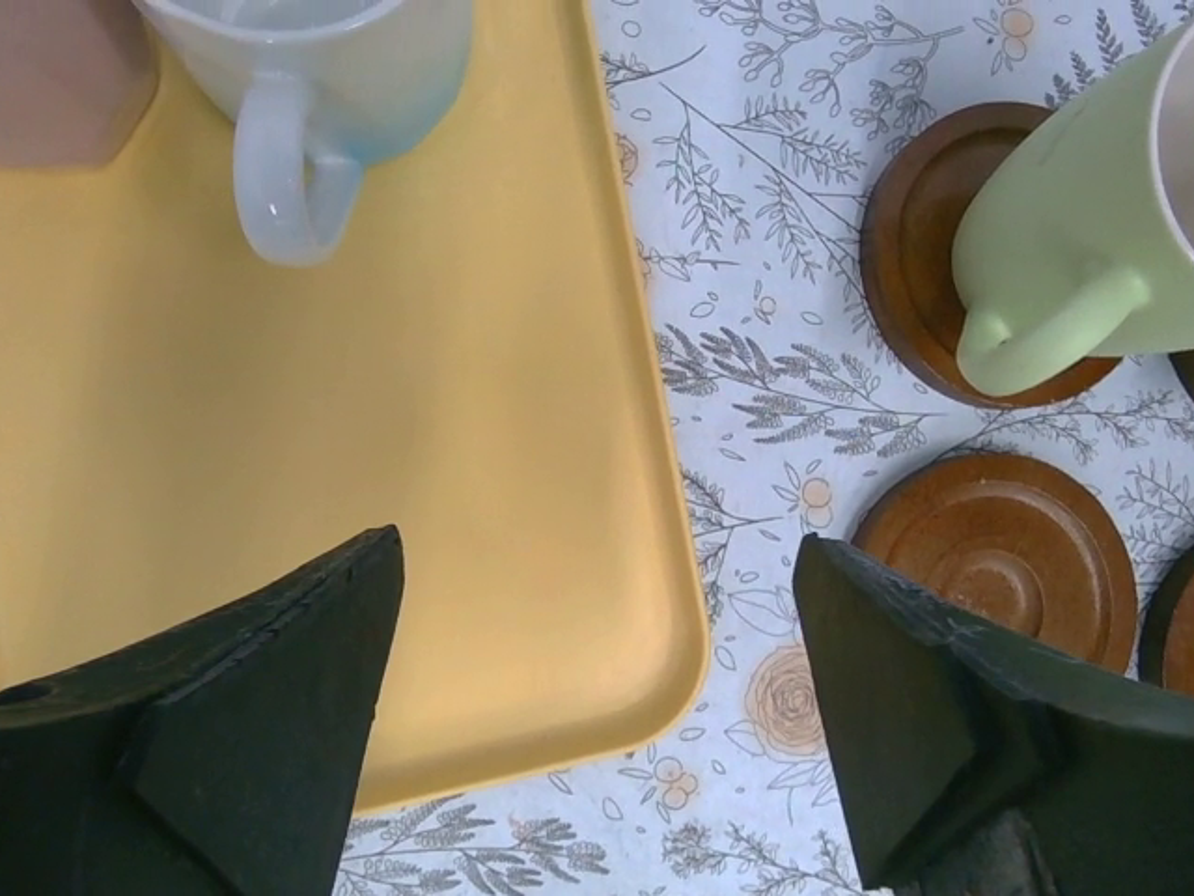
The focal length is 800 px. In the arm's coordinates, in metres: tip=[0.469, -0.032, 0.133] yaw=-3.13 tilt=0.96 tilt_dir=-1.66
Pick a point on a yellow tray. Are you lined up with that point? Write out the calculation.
Yellow tray: pixel (191, 409)
Where the gripper would land if lowered straight down: (549, 540)
Error right in the picture ≈ -0.114 m
Error up in the picture ≈ 0.040 m
Picture right, in the arm's axes = (cos(yaw), sin(yaw)) = (cos(-3.13), sin(-3.13)) = (-1.000, -0.012)
Picture up, in the arm's axes = (-sin(yaw), cos(yaw)) = (0.012, -1.000)
Move = error right × picture right + error up × picture up = -0.114 × (-1.000, -0.012) + 0.040 × (0.012, -1.000) = (0.114, -0.039) m
Goal = tip + move = (0.469, -0.032) + (0.114, -0.039) = (0.583, -0.071) m
Distance to move = √(0.114² + (-0.039)²) = 0.120 m
Lined up (within 0.02 m)? 0.120 ≥ 0.02, so no
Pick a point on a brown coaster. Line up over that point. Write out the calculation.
Brown coaster: pixel (987, 527)
Where the gripper would land if lowered straight down: (549, 540)
Error right in the picture ≈ 0.153 m
Error up in the picture ≈ 0.004 m
Picture right, in the arm's axes = (cos(yaw), sin(yaw)) = (cos(-3.13), sin(-3.13)) = (-1.000, -0.012)
Picture up, in the arm's axes = (-sin(yaw), cos(yaw)) = (0.012, -1.000)
Move = error right × picture right + error up × picture up = 0.153 × (-1.000, -0.012) + 0.004 × (0.012, -1.000) = (-0.153, -0.006) m
Goal = tip + move = (0.469, -0.032) + (-0.153, -0.006) = (0.316, -0.038) m
Distance to move = √((-0.153)² + (-0.006)²) = 0.153 m
Lined up before moving (within 0.02 m)? 0.153 ≥ 0.02, so no
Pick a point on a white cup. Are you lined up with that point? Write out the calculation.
White cup: pixel (334, 73)
Where the gripper would land if lowered straight down: (549, 540)
Error right in the picture ≈ -0.059 m
Error up in the picture ≈ 0.113 m
Picture right, in the arm's axes = (cos(yaw), sin(yaw)) = (cos(-3.13), sin(-3.13)) = (-1.000, -0.012)
Picture up, in the arm's axes = (-sin(yaw), cos(yaw)) = (0.012, -1.000)
Move = error right × picture right + error up × picture up = -0.059 × (-1.000, -0.012) + 0.113 × (0.012, -1.000) = (0.060, -0.112) m
Goal = tip + move = (0.469, -0.032) + (0.060, -0.112) = (0.529, -0.144) m
Distance to move = √(0.060² + (-0.112)²) = 0.127 m
Lined up (within 0.02 m)? 0.127 ≥ 0.02, so no
